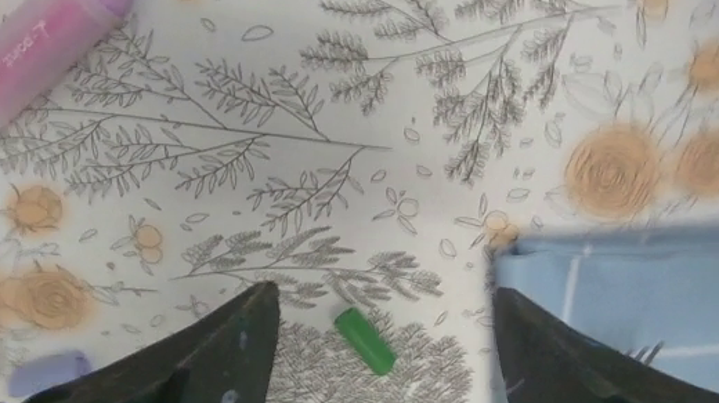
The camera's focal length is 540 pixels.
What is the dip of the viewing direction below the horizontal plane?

77 deg

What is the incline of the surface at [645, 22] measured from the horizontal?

0 deg

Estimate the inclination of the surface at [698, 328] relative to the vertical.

81 deg

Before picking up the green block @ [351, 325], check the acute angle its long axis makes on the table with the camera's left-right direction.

50 deg

